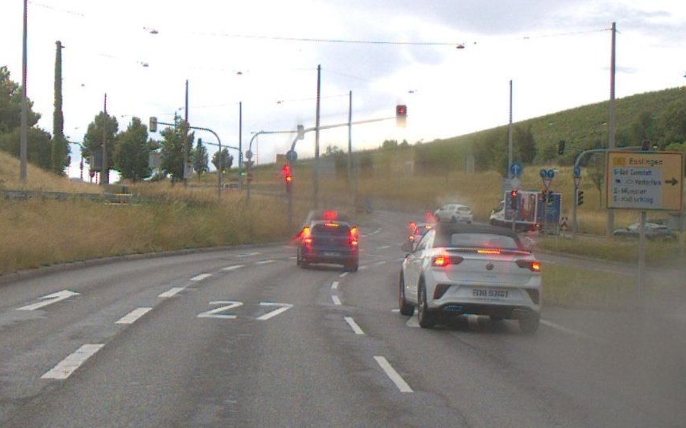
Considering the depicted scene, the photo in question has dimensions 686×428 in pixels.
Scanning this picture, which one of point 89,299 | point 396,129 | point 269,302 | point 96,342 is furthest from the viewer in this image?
point 396,129

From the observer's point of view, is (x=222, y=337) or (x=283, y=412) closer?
(x=283, y=412)

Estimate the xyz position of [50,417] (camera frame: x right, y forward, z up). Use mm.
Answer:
(-2200, 9528, -1457)

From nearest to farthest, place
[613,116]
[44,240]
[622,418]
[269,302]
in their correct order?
[622,418], [269,302], [44,240], [613,116]

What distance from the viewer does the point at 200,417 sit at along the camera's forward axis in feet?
32.3

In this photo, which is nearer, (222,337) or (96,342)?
(96,342)

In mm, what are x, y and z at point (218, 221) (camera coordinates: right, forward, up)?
(-5196, 53349, -322)

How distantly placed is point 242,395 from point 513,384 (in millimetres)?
2989

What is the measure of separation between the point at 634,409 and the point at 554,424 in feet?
4.08

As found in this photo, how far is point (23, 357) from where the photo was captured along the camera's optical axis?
43.6 feet

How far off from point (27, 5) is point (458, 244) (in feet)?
187

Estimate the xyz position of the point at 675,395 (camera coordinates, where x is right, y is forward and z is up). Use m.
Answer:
(3.15, 12.44, -1.65)

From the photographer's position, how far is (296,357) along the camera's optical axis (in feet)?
47.6

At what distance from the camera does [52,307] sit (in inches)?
787

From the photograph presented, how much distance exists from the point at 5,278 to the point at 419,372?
1401 centimetres

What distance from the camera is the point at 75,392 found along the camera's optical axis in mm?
10923

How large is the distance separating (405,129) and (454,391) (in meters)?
50.6

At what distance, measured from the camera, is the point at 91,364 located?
12.7m

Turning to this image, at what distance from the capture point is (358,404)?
34.8 feet

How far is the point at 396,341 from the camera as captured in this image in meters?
16.8

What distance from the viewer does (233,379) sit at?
12.1 meters

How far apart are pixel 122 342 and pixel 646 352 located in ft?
22.4

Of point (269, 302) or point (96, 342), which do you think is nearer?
point (96, 342)
